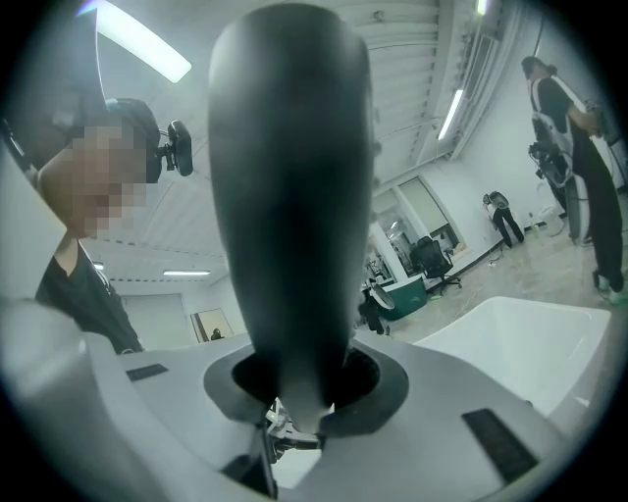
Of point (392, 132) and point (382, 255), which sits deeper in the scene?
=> I'd go with point (382, 255).
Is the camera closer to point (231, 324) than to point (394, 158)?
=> no
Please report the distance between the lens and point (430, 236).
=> Around 2.60 m.
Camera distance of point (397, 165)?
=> Around 2.78 m.
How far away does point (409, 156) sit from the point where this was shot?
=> 2.61 m from the camera.
